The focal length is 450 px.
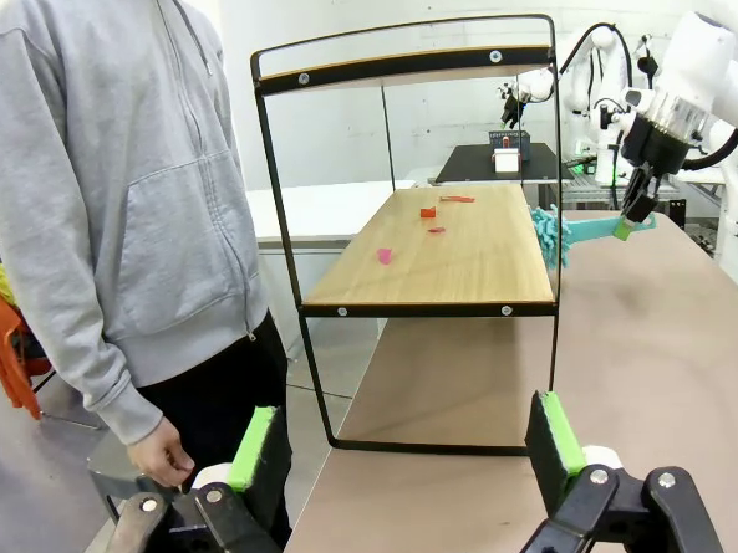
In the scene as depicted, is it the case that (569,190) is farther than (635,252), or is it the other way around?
(569,190)

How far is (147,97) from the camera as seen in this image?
47.4cm

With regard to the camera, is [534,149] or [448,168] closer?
[448,168]

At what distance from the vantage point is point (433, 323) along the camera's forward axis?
62.2 cm

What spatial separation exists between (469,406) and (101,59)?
0.567 metres

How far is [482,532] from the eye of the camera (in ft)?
1.008

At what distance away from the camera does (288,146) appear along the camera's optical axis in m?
2.498

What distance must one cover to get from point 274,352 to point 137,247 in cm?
33.5

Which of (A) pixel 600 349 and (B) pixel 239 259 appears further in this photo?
(B) pixel 239 259

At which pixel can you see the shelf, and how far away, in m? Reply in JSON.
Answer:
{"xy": [444, 250], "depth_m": 0.430}

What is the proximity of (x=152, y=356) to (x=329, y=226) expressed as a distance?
0.686 metres

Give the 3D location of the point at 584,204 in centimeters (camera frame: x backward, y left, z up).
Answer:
(-190.0, -99.1, 33.2)

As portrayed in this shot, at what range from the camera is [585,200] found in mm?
1845

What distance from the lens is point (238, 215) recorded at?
2.087ft

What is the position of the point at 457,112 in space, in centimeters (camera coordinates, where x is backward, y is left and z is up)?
(-329.1, -68.2, 127.1)

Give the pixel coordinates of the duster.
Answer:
[548,233]

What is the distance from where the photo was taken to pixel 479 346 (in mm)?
559

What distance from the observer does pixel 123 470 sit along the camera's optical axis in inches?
38.52

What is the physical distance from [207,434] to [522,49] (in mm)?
622
